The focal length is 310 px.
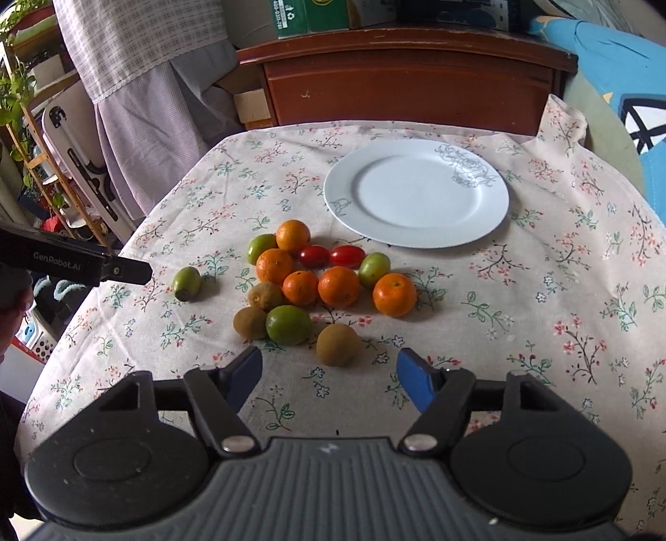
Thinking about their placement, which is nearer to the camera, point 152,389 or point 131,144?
point 152,389

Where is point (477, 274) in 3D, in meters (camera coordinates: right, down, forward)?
(0.124, -0.004, 0.241)

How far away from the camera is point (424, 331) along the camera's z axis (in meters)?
0.220

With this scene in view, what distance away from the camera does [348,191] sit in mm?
332

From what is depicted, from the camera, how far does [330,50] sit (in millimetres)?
338

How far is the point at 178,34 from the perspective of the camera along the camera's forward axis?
0.429 m

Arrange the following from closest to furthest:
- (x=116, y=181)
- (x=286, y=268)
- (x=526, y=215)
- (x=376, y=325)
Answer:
1. (x=376, y=325)
2. (x=286, y=268)
3. (x=526, y=215)
4. (x=116, y=181)

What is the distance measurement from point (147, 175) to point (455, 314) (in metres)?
0.714

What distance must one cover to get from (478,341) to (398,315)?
6.4 cm

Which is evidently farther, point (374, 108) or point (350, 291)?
point (374, 108)

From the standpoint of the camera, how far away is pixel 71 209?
0.739 meters

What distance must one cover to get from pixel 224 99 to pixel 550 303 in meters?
0.682

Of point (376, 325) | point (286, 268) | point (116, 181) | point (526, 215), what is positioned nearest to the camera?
point (376, 325)

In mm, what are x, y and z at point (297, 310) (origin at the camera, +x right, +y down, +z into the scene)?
(-24, 22, 224)

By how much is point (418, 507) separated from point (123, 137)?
2.591 feet

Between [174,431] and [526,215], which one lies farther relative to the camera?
[526,215]

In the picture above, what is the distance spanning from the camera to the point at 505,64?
28.8 cm

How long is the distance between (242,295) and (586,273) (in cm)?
32.5

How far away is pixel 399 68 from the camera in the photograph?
1.135 ft

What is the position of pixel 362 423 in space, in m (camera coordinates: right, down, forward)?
(0.020, 0.092, 0.182)

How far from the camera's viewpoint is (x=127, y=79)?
44.0 cm

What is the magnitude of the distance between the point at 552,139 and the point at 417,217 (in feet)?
0.817

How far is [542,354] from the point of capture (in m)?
0.187
